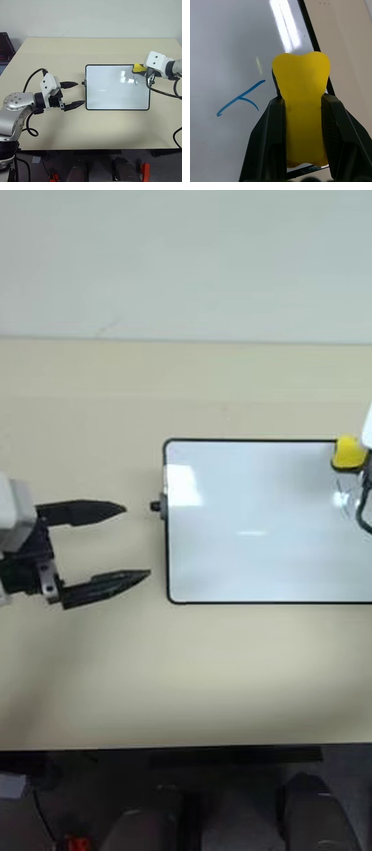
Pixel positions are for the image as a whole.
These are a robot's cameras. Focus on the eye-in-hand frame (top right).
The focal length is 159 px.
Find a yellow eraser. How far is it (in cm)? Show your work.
Location: (300, 110)
Endpoints: (300, 54), (303, 162)
Size in the image = sqrt((303 - 300)**2 + (162 - 54)**2) = 108 px
Actual size ~ 6.0 cm
Distance = focal length * actual size / size in the image = 159 * 6.0 / 108 = 8.8 cm
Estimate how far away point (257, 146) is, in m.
0.062
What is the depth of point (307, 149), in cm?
8.6
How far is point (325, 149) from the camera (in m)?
0.080
